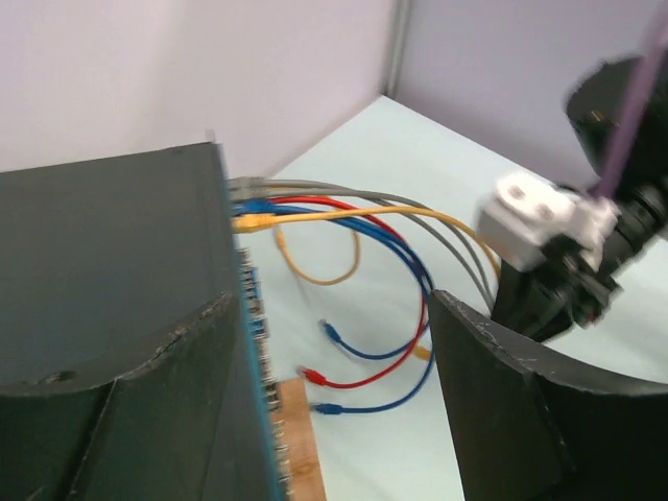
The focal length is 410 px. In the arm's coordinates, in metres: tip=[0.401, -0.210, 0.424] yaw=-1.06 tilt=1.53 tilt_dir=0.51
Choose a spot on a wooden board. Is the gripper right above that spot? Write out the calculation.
Wooden board: pixel (290, 388)
Where the gripper would land: (322, 477)
Gap right in the picture ≈ -0.042 m
Gap up in the picture ≈ 0.103 m
Picture right, in the arm's axes = (cos(yaw), sin(yaw)) = (cos(-1.06), sin(-1.06)) = (0.489, -0.872)
Picture up, in the arm's axes = (-sin(yaw), cos(yaw)) = (0.872, 0.489)
Move = gap right × picture right + gap up × picture up = -0.042 × (0.489, -0.872) + 0.103 × (0.872, 0.489) = (0.069, 0.087) m
New position = tip + move = (0.401, -0.210) + (0.069, 0.087) = (0.470, -0.123) m
Distance to move = √(0.069² + 0.087²) = 0.111 m
Lined up (within 0.02 m)? 0.111 ≥ 0.02, so no
